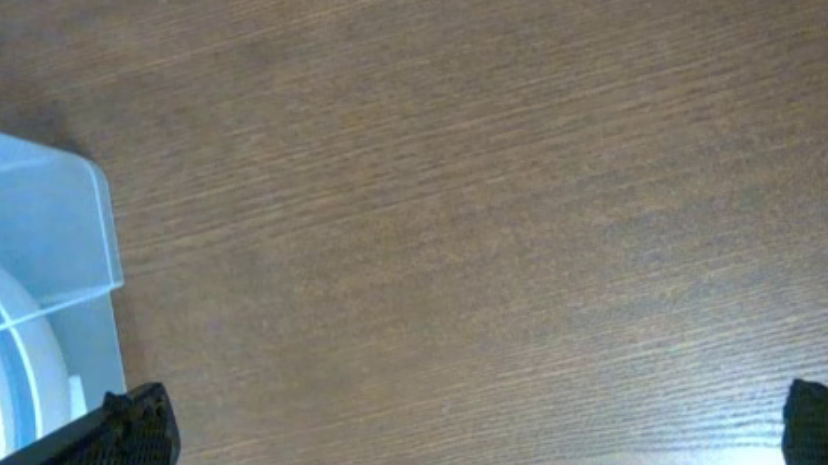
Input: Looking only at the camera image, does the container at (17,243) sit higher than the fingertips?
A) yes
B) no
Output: A
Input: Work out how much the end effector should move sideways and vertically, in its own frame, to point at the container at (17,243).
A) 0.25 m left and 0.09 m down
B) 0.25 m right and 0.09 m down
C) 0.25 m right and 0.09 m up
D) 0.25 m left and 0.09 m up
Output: A
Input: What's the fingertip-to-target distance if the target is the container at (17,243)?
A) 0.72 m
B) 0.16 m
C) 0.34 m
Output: C
